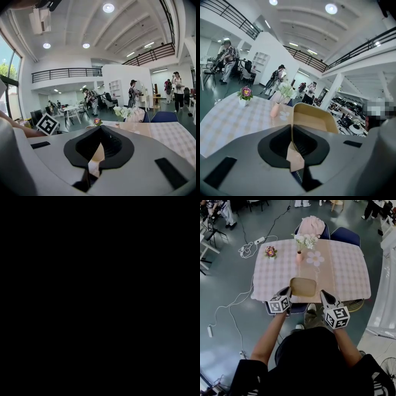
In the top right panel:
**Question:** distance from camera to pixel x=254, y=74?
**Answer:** Estimated at 2.46 m.

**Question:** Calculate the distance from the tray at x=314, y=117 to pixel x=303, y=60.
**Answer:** Best guess: 5.25 m.

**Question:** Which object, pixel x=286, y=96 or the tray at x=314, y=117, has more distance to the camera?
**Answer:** Pixel x=286, y=96, I'd say.

